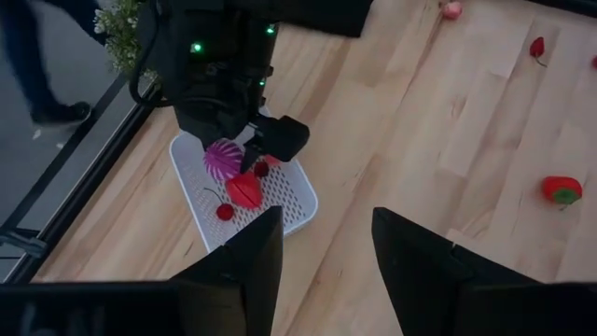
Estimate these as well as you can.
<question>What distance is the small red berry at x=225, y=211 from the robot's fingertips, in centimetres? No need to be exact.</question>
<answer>36 cm</answer>
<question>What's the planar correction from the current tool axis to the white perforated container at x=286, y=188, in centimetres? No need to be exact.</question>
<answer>Left 3 cm, then down 13 cm</answer>
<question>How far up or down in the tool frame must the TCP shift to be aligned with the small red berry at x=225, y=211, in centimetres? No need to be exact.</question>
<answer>Down 15 cm</answer>
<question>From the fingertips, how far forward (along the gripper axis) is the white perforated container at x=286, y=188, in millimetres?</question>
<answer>328 mm</answer>
